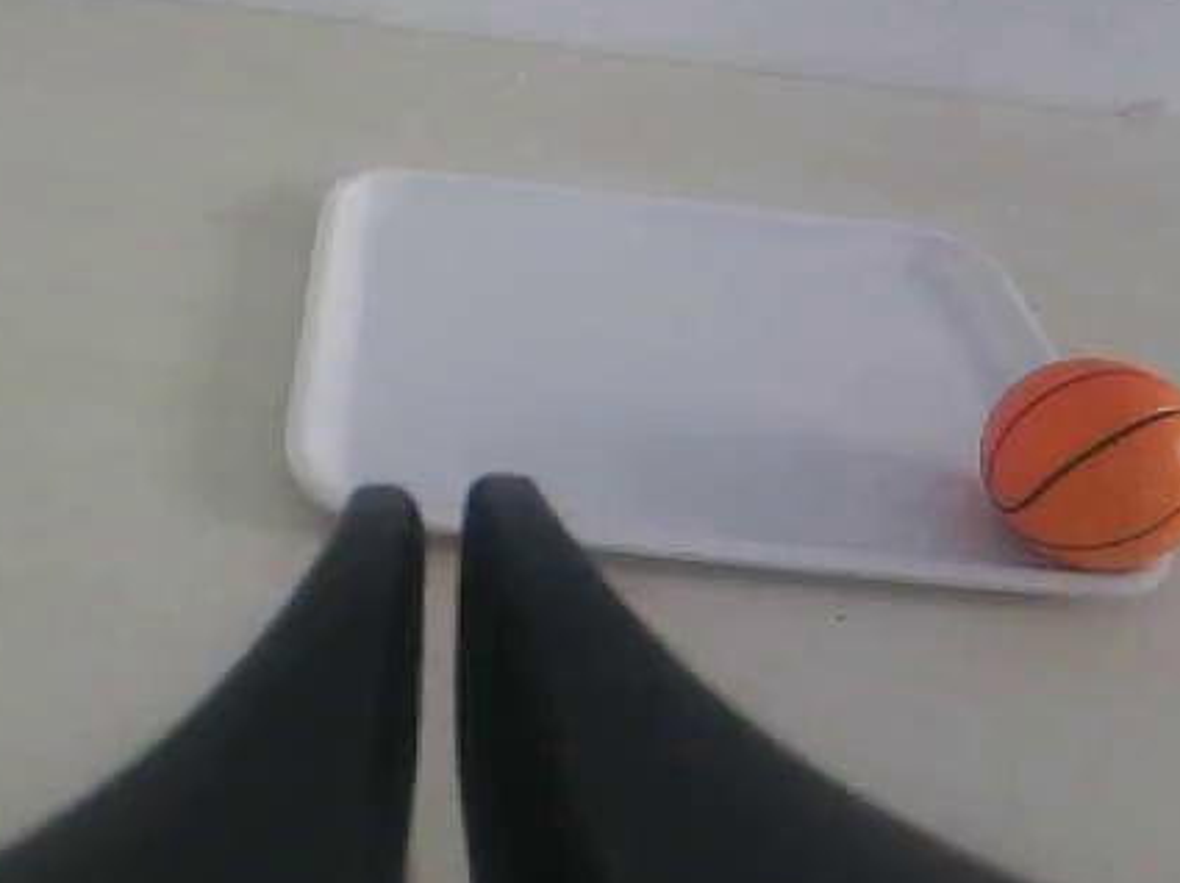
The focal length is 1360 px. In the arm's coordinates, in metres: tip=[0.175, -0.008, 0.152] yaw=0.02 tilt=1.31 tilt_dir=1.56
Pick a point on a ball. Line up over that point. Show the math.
Ball: at (1098, 465)
Going straight down, the gripper lands: below the image
Gap right in the image ≈ 0.194 m
Gap up in the image ≈ 0.193 m
Image right, in the arm's axes = (cos(yaw), sin(yaw)) = (cos(0.02), sin(0.02)) = (1.000, 0.020)
Image up, in the arm's axes = (-sin(yaw), cos(yaw)) = (-0.020, 1.000)
Move = gap right × image right + gap up × image up = 0.194 × (1.000, 0.020) + 0.193 × (-0.020, 1.000) = (0.190, 0.197) m
New position = tip + move = (0.175, -0.008) + (0.190, 0.197) = (0.365, 0.189) m
Length of the move = √(0.190² + 0.197²) = 0.274 m
Lined up to begin with (within 0.02 m)? 0.274 ≥ 0.02, so no
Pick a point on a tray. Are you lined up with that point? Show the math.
Tray: at (642, 367)
Going straight down, the gripper lands: below the image
Gap right in the image ≈ 0.092 m
Gap up in the image ≈ 0.278 m
Image right, in the arm's axes = (cos(yaw), sin(yaw)) = (cos(0.02), sin(0.02)) = (1.000, 0.020)
Image up, in the arm's axes = (-sin(yaw), cos(yaw)) = (-0.020, 1.000)
Move = gap right × image right + gap up × image up = 0.092 × (1.000, 0.020) + 0.278 × (-0.020, 1.000) = (0.086, 0.280) m
New position = tip + move = (0.175, -0.008) + (0.086, 0.280) = (0.261, 0.272) m
Length of the move = √(0.086² + 0.280²) = 0.293 m
Lined up (within 0.02 m)? 0.293 ≥ 0.02, so no
